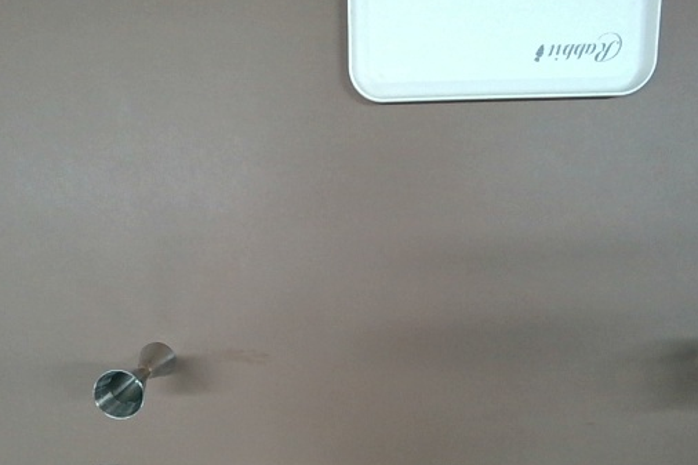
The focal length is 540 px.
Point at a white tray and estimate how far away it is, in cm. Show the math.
Position in the image: (442, 31)
Endpoints: (349, 31), (657, 31)
Size in pixels = 657 − 349 = 308 px
Physical size ≈ 30.9 cm
Depth = focal length × physical size / size in pixels = 540 × 30.9 / 308 = 54.2 cm
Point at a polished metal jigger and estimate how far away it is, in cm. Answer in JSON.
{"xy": [117, 388], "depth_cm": 51.3}
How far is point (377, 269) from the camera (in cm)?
58.3
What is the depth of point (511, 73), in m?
0.544
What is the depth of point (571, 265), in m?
0.578
